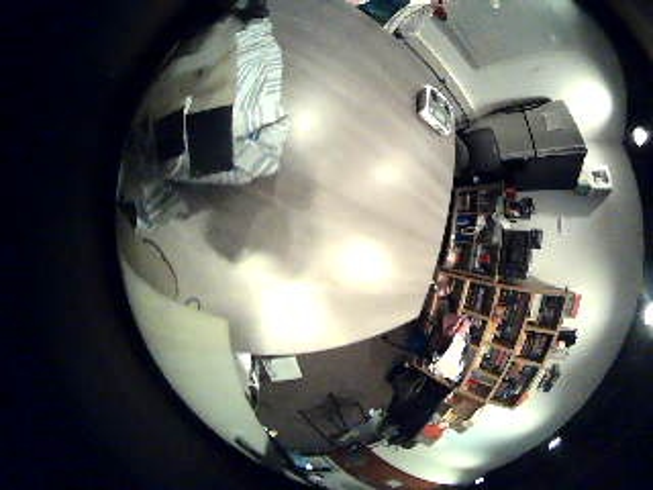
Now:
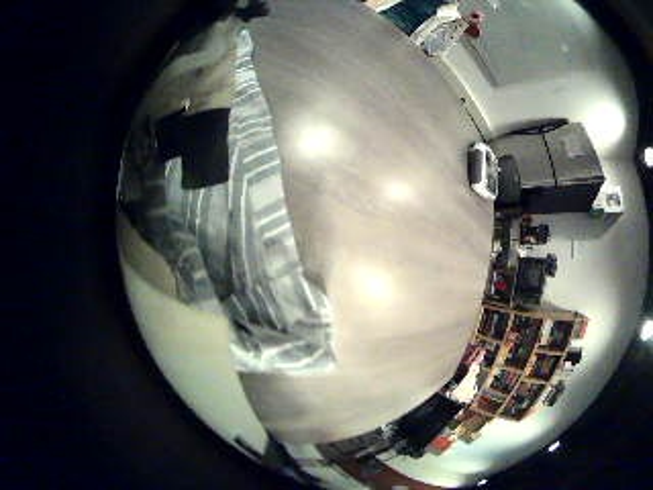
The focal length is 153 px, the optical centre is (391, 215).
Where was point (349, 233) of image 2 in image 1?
[303, 100]
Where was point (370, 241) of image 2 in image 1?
[315, 108]
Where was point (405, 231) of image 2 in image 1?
[343, 112]
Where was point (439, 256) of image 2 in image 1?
[377, 143]
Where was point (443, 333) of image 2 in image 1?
[389, 229]
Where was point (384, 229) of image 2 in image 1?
[327, 105]
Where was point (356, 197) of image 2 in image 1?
[311, 86]
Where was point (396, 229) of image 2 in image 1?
[336, 108]
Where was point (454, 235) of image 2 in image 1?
[395, 138]
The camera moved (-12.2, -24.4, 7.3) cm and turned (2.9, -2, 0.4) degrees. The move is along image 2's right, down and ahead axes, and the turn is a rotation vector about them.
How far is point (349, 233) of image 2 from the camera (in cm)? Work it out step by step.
Match in image 1: (303, 100)
Lens distortion: too large to triangulate
Depth by eye ~ 18.2 cm
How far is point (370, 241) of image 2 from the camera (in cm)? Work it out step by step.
Match in image 1: (315, 108)
Lens distortion: too large to triangulate
Depth by eye ~ 19.9 cm
